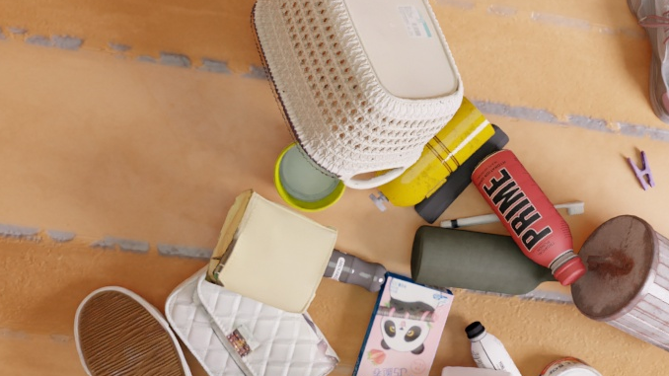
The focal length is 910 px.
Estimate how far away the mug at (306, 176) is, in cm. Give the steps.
Edges: (279, 155), (335, 202)
Real span parallel to the image plane ≈ 8.6 cm
Span in the image = √((335 − 279)² + (202 − 155)²) = 73 px
Depth = focal length × real span ÷ span in the image = 910 × 8.6 ÷ 73 = 107.2 cm
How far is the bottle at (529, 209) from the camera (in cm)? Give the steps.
Edges: (487, 158), (576, 281)
Real span parallel to the image plane ≈ 18.1 cm
Span in the image = √((576 − 487)² + (281 − 158)²) = 152 px
Depth = focal length × real span ÷ span in the image = 910 × 18.1 ÷ 152 = 108.4 cm
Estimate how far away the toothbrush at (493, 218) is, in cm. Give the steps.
Edges: (438, 224), (583, 207)
Real span parallel to the image plane ≈ 18.4 cm
Span in the image = √((583 − 438)² + (224 − 207)²) = 146 px
Depth = focal length × real span ÷ span in the image = 910 × 18.4 ÷ 146 = 114.7 cm
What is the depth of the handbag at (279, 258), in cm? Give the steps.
Edges: (220, 231), (323, 275)
Real span parallel to the image plane ≈ 12.6 cm
Span in the image = √((323 − 220)² + (275 − 231)²) = 112 px
Depth = focal length × real span ÷ span in the image = 910 × 12.6 ÷ 112 = 102.4 cm
